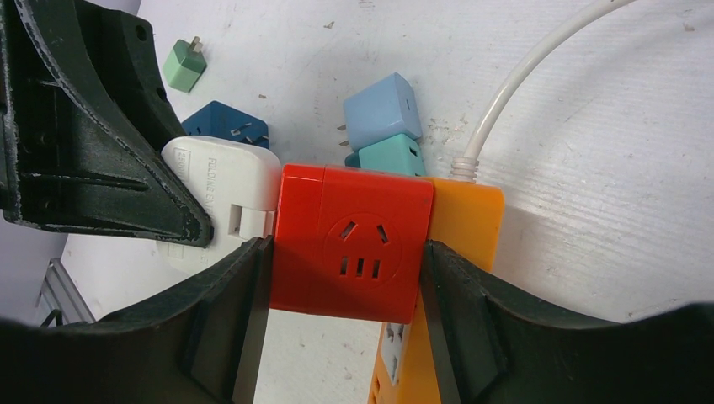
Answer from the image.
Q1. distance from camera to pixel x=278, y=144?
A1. Approximately 33 centimetres

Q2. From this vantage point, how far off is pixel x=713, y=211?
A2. Approximately 15 centimetres

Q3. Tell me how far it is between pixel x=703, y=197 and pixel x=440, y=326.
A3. Approximately 14 centimetres

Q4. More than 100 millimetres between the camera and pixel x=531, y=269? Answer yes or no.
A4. Yes

